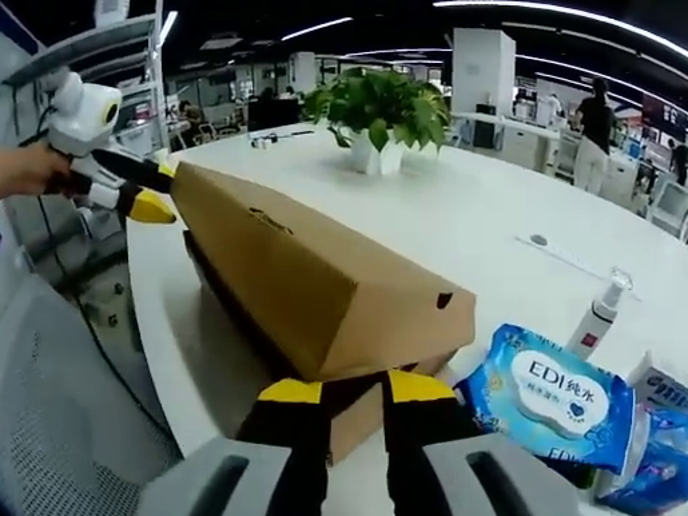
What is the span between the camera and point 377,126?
56.4 centimetres

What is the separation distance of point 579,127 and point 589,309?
2.760 meters

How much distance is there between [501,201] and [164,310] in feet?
2.291

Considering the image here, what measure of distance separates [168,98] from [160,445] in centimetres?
692.5

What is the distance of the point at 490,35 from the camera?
3.461 m

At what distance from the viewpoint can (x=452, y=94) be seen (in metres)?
4.647

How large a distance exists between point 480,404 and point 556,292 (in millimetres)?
257

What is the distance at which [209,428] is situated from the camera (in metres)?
0.196

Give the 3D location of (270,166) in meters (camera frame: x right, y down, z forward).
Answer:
(-0.236, -0.290, 0.845)

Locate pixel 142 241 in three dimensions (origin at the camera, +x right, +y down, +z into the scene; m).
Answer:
(-0.422, -0.031, 0.478)

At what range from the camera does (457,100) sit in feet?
15.166

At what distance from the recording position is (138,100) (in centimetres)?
171.7

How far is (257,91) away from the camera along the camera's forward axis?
230.55 inches

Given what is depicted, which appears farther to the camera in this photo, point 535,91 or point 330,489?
point 535,91

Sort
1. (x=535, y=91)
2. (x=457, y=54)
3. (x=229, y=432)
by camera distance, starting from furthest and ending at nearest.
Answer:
(x=535, y=91)
(x=457, y=54)
(x=229, y=432)

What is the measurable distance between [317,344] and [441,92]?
732mm

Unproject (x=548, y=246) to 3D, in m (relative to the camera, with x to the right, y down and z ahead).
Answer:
(0.373, -0.018, 0.417)

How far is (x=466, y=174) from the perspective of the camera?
74.5 cm

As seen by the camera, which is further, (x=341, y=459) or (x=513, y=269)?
(x=513, y=269)

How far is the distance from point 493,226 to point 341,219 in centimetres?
29.1

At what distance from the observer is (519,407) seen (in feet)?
0.532

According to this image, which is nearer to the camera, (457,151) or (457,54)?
(457,151)

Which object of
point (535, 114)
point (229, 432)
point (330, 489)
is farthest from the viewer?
point (535, 114)
